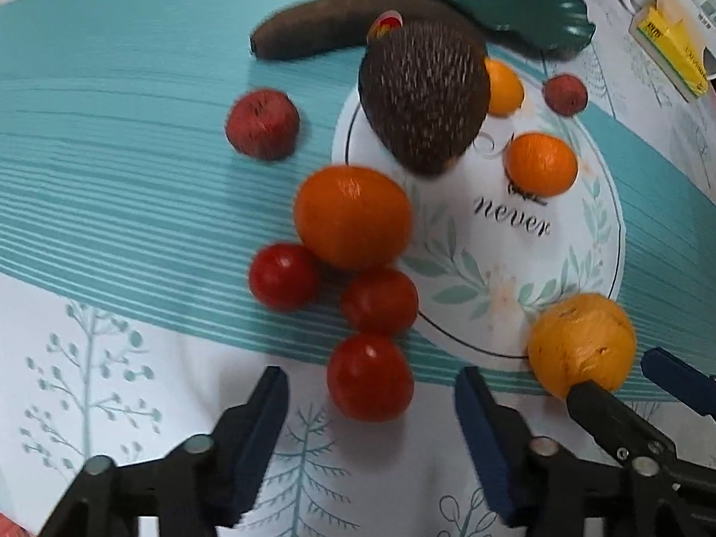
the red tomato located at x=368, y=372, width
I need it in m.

0.032 meters.

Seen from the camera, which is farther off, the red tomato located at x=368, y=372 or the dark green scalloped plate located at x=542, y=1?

The dark green scalloped plate.

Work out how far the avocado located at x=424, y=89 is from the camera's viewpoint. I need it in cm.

12.8 centimeters.

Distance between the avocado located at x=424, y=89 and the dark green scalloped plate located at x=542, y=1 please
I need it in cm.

27.1 centimeters.

